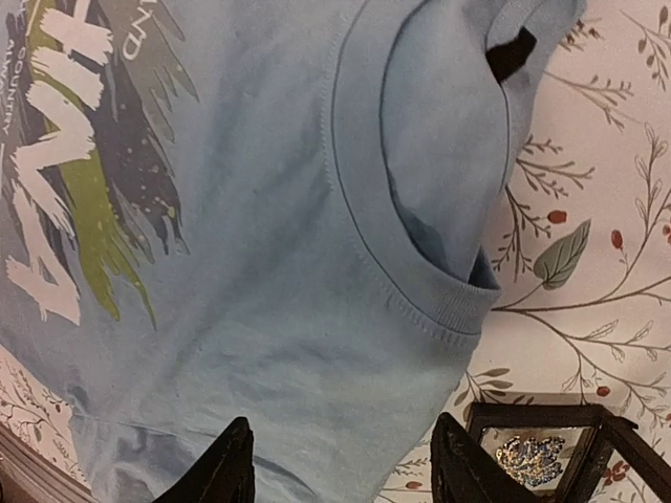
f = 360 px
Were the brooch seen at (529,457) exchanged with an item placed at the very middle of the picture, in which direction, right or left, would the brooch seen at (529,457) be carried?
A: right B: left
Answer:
B: left
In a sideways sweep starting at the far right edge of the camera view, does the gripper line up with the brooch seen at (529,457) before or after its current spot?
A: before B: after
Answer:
A: before
